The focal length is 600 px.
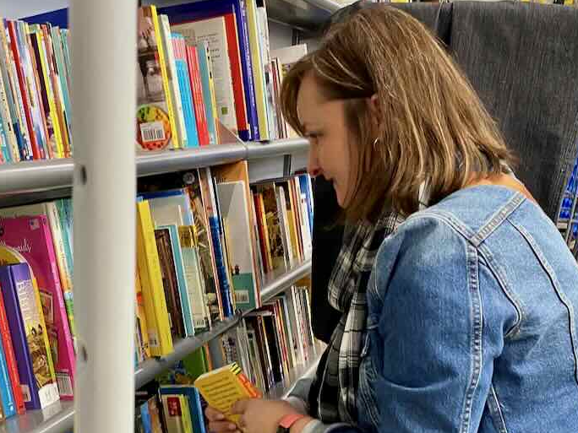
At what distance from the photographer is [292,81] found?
104 centimetres

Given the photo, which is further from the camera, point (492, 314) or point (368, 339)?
point (368, 339)

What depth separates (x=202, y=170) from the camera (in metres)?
1.44

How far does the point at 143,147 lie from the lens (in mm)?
1265

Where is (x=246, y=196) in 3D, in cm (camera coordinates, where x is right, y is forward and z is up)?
(-11, 154, 5)

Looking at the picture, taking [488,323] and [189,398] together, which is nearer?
[488,323]

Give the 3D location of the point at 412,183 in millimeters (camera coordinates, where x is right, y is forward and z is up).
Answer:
(175, 858, 46)

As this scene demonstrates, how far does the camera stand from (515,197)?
2.69 feet

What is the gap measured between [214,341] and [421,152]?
0.96 metres

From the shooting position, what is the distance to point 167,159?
1.19 meters

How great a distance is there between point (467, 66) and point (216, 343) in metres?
0.94

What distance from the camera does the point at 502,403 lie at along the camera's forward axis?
0.78m

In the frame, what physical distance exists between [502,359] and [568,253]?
199mm

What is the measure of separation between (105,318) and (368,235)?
67 centimetres

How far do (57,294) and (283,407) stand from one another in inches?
16.6

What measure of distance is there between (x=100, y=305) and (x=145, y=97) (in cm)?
102

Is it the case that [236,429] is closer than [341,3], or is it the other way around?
[236,429]

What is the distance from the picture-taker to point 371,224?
0.96 m

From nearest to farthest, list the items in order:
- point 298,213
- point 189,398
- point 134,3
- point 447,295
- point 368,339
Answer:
point 134,3, point 447,295, point 368,339, point 189,398, point 298,213

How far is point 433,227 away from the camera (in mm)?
747

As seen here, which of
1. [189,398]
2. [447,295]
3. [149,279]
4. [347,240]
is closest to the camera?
[447,295]

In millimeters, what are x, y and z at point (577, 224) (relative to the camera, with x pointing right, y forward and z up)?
(741, 1576, -20)

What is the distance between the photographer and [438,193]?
0.88m
